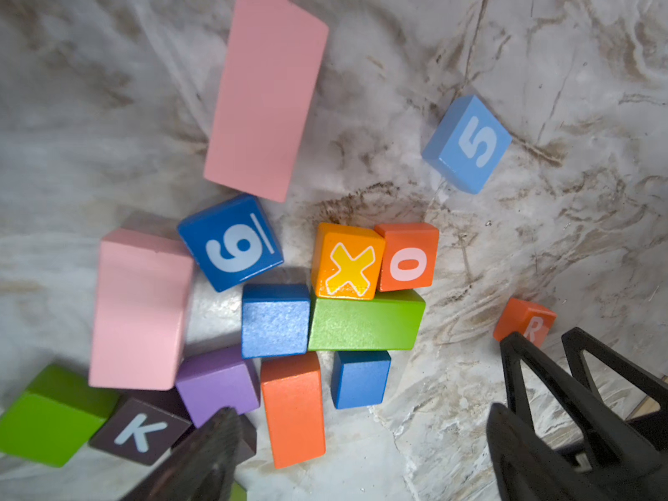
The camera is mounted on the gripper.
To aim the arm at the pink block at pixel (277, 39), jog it 2.8 cm left and 10.7 cm up.
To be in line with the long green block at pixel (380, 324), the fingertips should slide 0.9 cm right.
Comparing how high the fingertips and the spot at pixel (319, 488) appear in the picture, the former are higher.
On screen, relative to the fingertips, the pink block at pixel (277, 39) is higher.
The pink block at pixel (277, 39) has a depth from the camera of 9.2 cm.
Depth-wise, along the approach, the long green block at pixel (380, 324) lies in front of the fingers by 5.2 cm.
